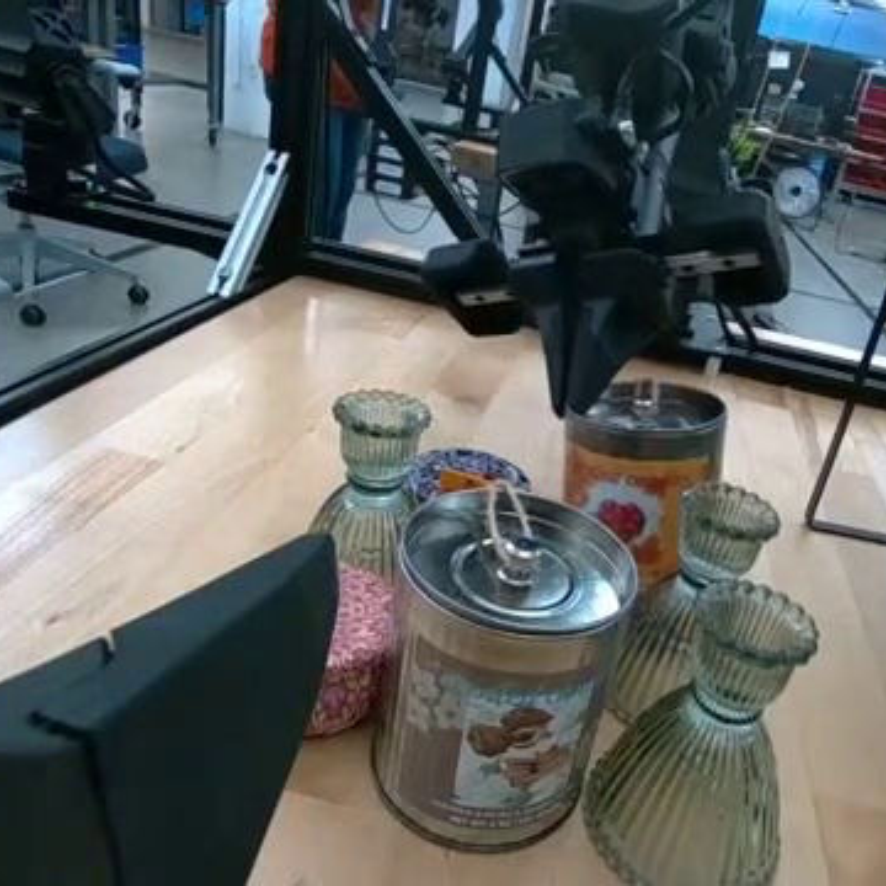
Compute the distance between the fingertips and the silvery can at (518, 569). 4.9 in
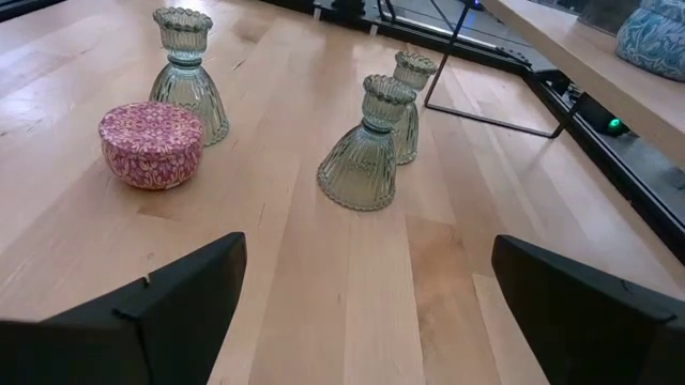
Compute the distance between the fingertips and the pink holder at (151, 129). 7.5 in
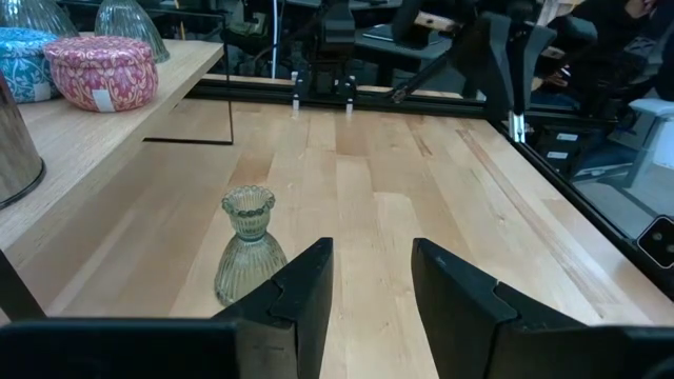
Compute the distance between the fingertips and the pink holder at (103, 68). 8.7 in
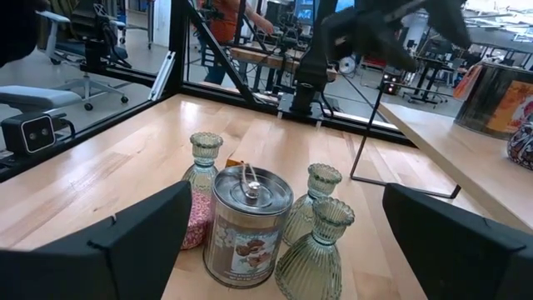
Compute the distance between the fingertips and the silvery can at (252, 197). 4.9 in
